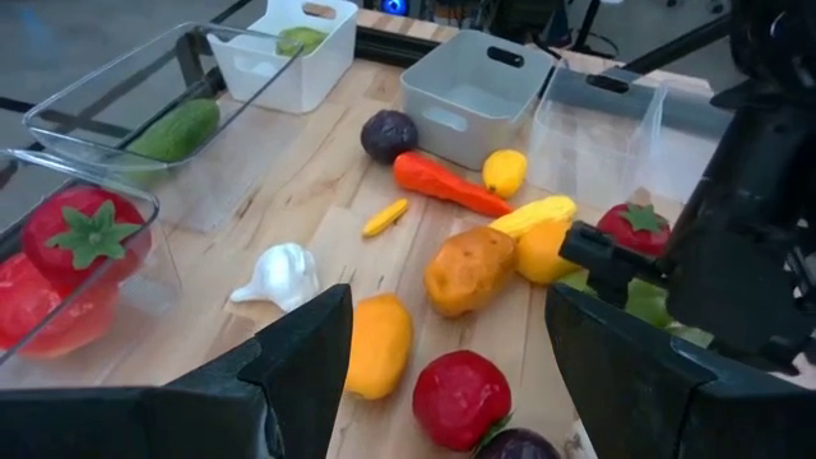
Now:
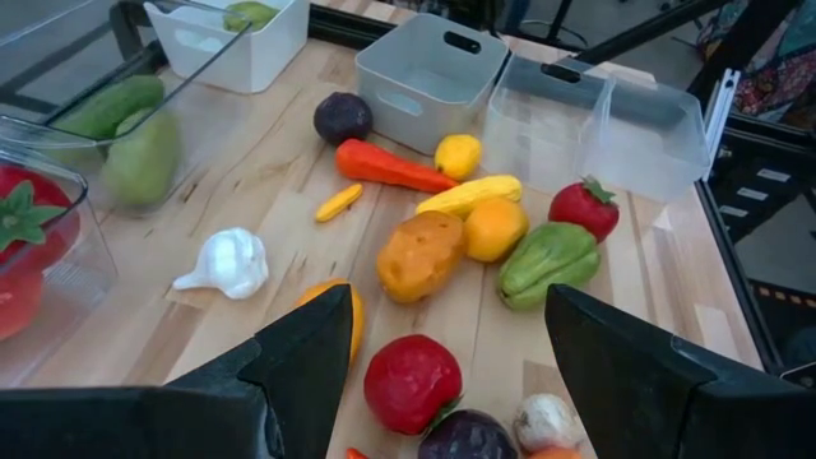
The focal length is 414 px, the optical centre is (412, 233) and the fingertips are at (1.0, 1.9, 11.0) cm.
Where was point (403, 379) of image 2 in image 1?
[452, 395]
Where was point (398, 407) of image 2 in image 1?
[447, 423]
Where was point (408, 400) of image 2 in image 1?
[457, 417]
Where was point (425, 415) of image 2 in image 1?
[474, 432]
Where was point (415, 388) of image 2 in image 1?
[463, 404]
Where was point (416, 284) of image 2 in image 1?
[460, 298]
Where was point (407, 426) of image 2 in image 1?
[456, 443]
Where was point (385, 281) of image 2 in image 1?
[431, 295]
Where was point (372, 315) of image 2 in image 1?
[419, 330]
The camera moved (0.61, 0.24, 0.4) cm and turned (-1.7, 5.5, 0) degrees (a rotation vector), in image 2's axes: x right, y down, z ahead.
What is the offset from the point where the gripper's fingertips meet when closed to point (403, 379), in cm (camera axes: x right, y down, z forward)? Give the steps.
In image 1: (452, 395)
Lens distortion: small
With the camera's turn undone = (452, 395) rotated by (1.7, -5.5, 0) degrees = (412, 380)
Disparity in x = 412 - 403 = 9 px, too small to triangulate
Estimated depth ≈ 26.4 cm
Right of the camera = (x - centre x) · depth / focal length = (403 - 412) · 26.4 / 414 = -0.6 cm
Down from the camera = (y - centre y) · depth / focal length = (379 - 233) · 26.4 / 414 = 9.3 cm
From the fingertips = (right, down, depth) - fingertips = (-0.6, 9.3, 26.4) - (1.0, 1.9, 11.0) = (-1.6, 7.4, 15.4) cm
If I closed now, would that point be between the fingertips? no
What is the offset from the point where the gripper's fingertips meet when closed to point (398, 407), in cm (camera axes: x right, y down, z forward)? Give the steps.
In image 1: (447, 423)
Lens distortion: small
With the camera's turn undone = (447, 423) rotated by (1.7, -5.5, 0) degrees = (407, 408)
Disparity in x = 407 - 398 = 9 px, too small to triangulate
Estimated depth ≈ 25.9 cm
Right of the camera = (x - centre x) · depth / focal length = (398 - 412) · 25.9 / 414 = -0.9 cm
Down from the camera = (y - centre y) · depth / focal length = (407 - 233) · 25.9 / 414 = 10.9 cm
From the fingertips = (right, down, depth) - fingertips = (-0.9, 10.9, 25.9) - (1.0, 1.9, 11.0) = (-1.9, 9.0, 14.9) cm
If I closed now, would that point be between the fingertips? no
